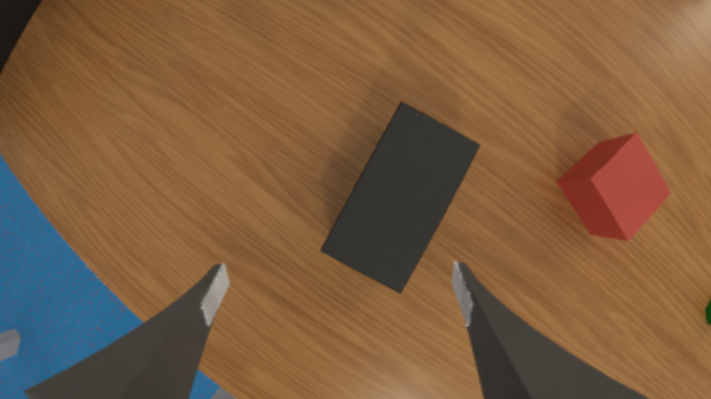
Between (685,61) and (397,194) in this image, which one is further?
(685,61)

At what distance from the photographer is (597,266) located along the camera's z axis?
0.909ft

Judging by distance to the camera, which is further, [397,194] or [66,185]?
[66,185]

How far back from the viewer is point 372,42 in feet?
0.943

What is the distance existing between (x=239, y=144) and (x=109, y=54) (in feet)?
0.575

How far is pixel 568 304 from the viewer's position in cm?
27.9

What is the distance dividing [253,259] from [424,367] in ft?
0.529

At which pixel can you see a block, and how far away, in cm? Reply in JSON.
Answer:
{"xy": [400, 197], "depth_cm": 23.2}

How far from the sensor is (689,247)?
270 millimetres

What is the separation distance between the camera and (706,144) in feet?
0.879

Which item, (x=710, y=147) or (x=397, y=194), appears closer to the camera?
(x=397, y=194)

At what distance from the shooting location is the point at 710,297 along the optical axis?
0.879ft

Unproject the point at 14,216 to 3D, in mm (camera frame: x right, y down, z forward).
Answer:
(-1634, 93, 1338)

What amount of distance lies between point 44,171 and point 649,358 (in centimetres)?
63.3

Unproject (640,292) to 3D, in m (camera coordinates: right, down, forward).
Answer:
(0.257, 0.086, 0.274)

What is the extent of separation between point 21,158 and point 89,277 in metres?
1.291

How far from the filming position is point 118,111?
0.301 metres

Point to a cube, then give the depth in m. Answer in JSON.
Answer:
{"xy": [614, 187], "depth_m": 0.223}

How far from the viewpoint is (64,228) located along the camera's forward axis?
0.306 meters
